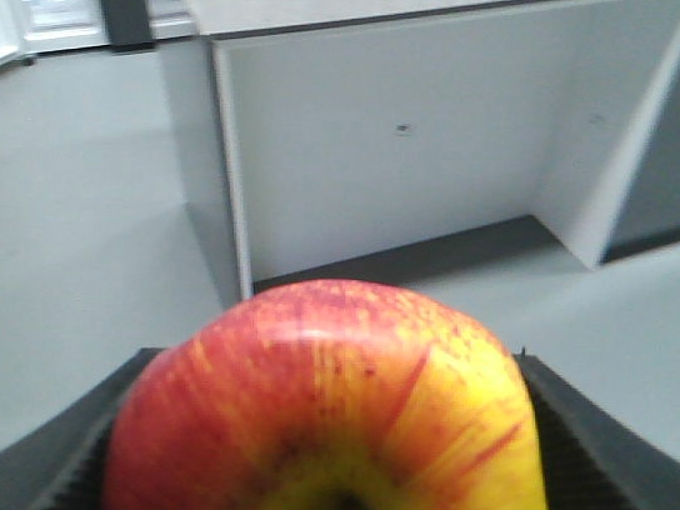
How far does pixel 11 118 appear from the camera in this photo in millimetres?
2568

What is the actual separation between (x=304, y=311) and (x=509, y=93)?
1.826m

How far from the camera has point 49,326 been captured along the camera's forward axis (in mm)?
1742

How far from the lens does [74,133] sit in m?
2.495

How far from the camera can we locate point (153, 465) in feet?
0.347

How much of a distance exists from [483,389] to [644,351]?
1.847 m

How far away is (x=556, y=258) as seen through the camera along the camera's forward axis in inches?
79.37

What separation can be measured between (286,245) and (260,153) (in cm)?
34.9

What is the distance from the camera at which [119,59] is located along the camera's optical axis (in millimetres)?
3008

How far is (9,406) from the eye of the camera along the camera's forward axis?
5.082 ft

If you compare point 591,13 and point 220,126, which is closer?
point 220,126

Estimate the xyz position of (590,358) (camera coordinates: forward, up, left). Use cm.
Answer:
(171.1, -28.3, -68.8)

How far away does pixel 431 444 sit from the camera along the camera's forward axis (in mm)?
90

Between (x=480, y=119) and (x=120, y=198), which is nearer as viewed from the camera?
(x=480, y=119)

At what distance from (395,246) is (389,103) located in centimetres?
54.6

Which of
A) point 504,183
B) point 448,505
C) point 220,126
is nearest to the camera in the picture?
point 448,505

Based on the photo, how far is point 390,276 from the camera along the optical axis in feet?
6.335

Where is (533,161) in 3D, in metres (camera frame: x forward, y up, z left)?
(2.022, 0.306, -0.634)

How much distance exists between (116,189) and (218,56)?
1.306 m

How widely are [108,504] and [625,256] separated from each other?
217.0 cm

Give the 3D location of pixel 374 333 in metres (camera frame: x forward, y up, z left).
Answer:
(0.095, -0.012, -0.005)

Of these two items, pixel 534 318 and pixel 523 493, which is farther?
pixel 534 318

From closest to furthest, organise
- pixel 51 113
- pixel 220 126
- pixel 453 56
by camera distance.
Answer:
1. pixel 220 126
2. pixel 453 56
3. pixel 51 113
